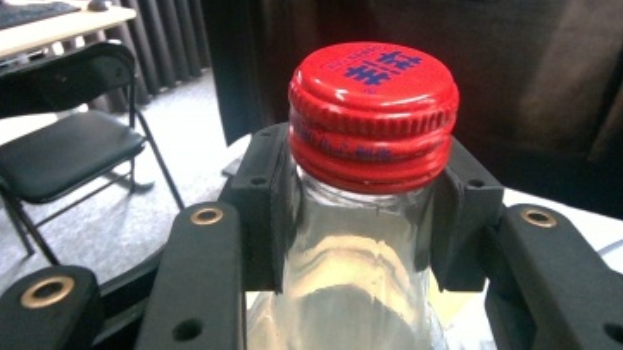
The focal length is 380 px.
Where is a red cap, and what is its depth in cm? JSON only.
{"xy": [373, 95], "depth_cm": 7.1}
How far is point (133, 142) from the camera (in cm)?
118.1
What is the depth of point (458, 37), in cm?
117.6
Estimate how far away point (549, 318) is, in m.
0.055
